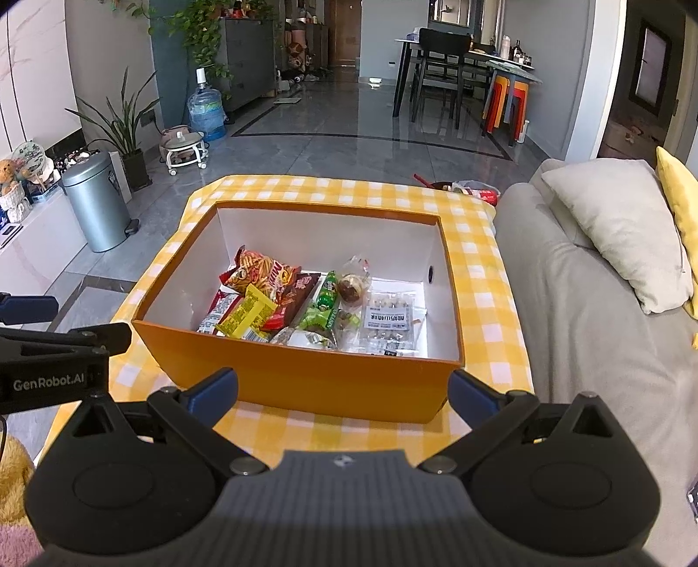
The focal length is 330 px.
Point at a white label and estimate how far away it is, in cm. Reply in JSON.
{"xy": [379, 317], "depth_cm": 38.2}
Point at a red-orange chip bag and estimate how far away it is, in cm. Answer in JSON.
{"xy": [255, 268], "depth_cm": 40.8}
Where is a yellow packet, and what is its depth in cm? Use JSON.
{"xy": [243, 323], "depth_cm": 35.1}
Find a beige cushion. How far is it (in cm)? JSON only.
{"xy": [616, 201], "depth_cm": 49.1}
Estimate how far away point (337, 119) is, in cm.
245.9
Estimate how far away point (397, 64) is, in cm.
363.1
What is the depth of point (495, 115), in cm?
213.1
